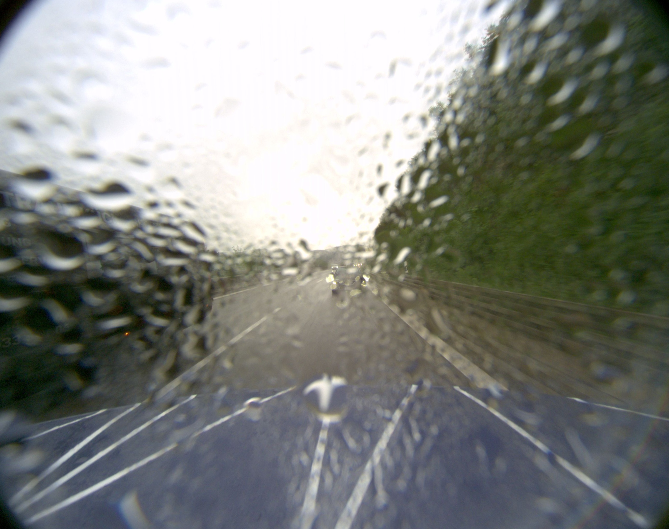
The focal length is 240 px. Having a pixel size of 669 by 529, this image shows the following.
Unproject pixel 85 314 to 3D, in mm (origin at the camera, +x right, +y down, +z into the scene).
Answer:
(-3000, 602, 2863)

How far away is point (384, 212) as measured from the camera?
67171 mm

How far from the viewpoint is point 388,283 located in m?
15.9

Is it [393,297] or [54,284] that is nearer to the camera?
[54,284]

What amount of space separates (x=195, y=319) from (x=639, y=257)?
7999 millimetres

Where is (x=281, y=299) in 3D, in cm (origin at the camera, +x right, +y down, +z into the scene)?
(-258, 175, 1167)

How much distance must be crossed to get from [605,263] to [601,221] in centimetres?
162

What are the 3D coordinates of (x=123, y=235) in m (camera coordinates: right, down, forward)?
(-3.17, -0.43, 3.59)

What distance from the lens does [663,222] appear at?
3.71 m

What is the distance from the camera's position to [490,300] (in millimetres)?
4903

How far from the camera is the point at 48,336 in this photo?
2.49 metres

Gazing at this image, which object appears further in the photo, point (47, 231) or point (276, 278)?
point (276, 278)

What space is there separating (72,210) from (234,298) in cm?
1023

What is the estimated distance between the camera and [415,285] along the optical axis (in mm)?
9970

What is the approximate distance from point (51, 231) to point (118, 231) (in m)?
0.98

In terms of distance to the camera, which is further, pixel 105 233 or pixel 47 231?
pixel 105 233

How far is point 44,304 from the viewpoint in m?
2.50

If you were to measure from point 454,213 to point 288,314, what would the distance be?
1178cm

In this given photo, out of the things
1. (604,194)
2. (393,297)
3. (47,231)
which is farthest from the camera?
(393,297)

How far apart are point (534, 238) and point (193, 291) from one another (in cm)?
901

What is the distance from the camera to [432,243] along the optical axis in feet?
47.8

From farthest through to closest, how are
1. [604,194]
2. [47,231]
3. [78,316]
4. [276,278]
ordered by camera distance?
[276,278]
[604,194]
[78,316]
[47,231]

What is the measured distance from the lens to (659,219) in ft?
12.5
